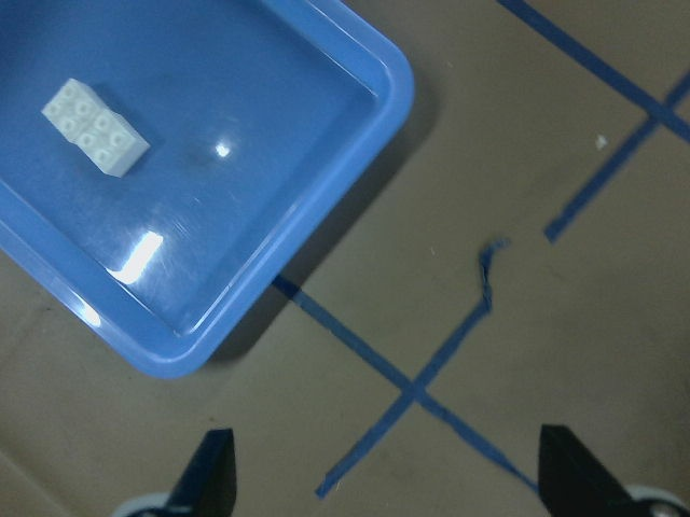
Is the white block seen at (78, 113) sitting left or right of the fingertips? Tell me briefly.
I'd say left.
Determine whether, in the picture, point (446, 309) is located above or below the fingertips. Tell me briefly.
Point (446, 309) appears above the fingertips in the picture.
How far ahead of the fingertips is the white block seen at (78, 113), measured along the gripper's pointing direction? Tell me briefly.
Approximately 19.6 cm.
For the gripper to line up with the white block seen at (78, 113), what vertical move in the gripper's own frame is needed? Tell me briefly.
Just 13.6 cm up.
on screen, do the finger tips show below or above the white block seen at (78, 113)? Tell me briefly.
In the shot, the finger tips are below the white block seen at (78, 113).
